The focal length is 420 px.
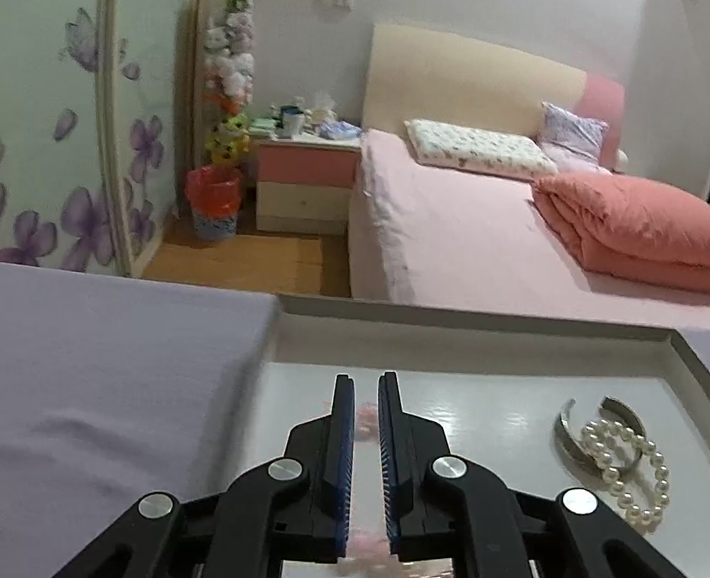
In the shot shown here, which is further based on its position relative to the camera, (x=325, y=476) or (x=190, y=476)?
(x=190, y=476)

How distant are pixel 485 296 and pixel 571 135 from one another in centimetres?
147.5

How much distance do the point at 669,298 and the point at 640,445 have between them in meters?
1.146

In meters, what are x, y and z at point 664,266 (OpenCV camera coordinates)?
(0.955, -0.064, 1.039)

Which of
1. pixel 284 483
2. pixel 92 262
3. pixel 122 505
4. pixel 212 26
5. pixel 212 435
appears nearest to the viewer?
pixel 284 483

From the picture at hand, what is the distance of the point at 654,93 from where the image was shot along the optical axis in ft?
6.106

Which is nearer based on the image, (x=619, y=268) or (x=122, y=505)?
(x=122, y=505)

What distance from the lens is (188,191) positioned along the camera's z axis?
5.670ft

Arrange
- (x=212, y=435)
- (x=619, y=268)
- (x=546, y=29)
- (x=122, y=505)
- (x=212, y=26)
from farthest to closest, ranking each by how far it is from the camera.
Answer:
(x=546, y=29) → (x=212, y=26) → (x=619, y=268) → (x=212, y=435) → (x=122, y=505)

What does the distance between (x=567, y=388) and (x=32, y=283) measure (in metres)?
0.434

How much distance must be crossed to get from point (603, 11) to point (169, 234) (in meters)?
2.574

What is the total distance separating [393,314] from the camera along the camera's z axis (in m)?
0.270

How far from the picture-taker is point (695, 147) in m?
2.026

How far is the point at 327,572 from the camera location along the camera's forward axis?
15.2cm

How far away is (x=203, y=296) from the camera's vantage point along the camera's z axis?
30.5 centimetres

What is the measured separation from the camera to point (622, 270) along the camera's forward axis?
42.09 inches

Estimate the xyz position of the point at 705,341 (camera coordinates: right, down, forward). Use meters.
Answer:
(0.376, 0.059, 0.332)

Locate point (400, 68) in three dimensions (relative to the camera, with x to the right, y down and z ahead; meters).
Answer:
(0.213, -1.048, 1.798)

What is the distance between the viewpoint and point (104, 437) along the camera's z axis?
18.8 cm

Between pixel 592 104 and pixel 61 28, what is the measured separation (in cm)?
237.8

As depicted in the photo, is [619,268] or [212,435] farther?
[619,268]

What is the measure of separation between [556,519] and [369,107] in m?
2.047

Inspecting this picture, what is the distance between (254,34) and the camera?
5.661 ft
